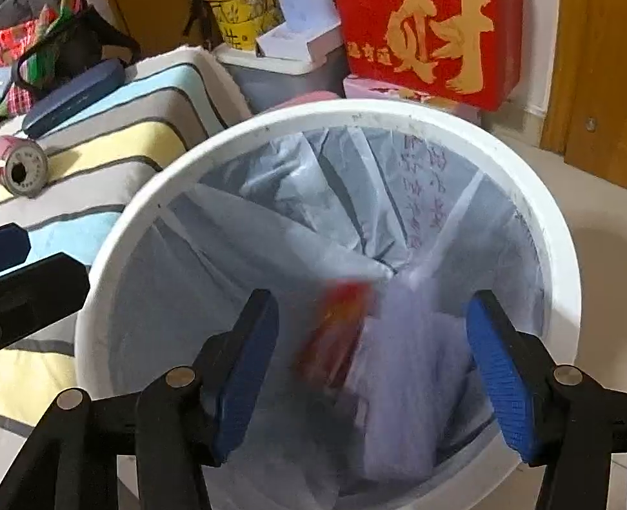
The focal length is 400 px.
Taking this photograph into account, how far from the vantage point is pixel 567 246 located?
0.430 ft

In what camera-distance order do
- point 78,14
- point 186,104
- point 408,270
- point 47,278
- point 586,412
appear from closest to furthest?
point 586,412, point 47,278, point 408,270, point 186,104, point 78,14

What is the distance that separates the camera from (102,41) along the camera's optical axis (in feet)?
2.512

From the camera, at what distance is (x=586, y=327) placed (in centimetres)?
56.0

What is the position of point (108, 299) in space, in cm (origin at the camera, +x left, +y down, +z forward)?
(10.8, 2.6, 19.0)

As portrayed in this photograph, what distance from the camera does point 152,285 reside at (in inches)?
8.51

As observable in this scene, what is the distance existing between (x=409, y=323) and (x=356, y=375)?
0.150 ft

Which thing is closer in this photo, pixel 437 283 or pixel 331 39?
pixel 437 283

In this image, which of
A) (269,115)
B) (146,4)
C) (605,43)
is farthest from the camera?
(146,4)

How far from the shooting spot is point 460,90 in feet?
2.308

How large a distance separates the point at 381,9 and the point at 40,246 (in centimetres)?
73.2

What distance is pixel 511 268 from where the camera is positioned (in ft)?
0.566

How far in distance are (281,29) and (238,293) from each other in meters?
0.860

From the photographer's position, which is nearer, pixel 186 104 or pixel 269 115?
pixel 269 115

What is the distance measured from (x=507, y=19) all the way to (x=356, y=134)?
57.0 cm

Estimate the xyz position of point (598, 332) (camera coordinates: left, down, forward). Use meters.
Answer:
(-0.479, 0.153, 0.547)

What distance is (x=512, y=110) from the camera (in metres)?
0.794

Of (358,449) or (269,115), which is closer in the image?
(358,449)

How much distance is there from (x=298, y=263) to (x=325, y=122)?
0.353ft

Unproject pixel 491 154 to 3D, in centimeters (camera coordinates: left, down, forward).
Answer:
(-8.4, -4.7, 17.1)

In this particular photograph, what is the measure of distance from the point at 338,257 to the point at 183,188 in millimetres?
129

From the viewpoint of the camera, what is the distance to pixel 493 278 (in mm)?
192

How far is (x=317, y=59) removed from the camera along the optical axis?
823 mm
